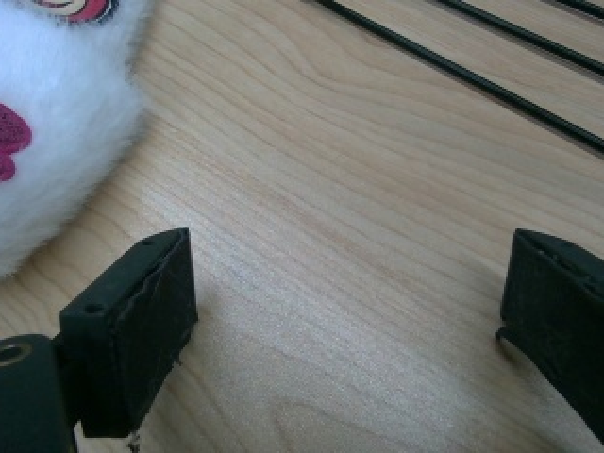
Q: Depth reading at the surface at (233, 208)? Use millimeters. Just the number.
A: 120
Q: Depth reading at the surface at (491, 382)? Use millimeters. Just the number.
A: 94
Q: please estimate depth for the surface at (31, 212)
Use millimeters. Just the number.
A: 121
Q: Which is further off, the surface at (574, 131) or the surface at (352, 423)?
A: surface at (574, 131)
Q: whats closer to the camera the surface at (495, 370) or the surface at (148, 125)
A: surface at (495, 370)
